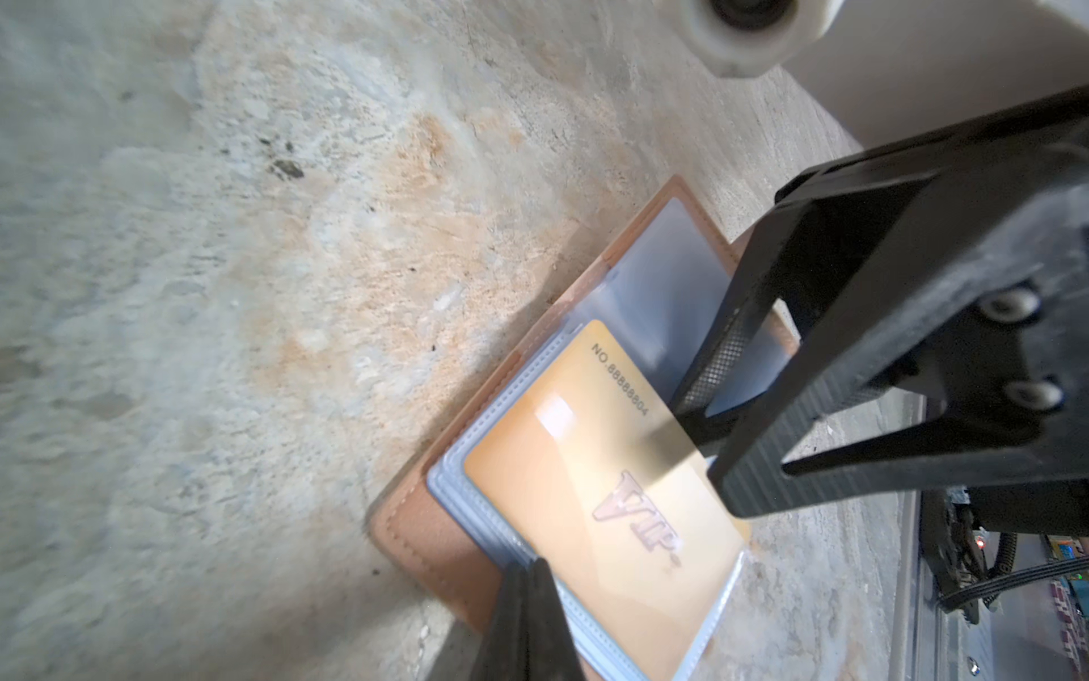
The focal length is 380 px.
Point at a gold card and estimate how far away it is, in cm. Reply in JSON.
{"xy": [587, 466], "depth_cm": 10.3}
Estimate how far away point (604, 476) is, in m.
0.104
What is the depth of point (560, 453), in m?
0.100
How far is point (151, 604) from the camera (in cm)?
6.5
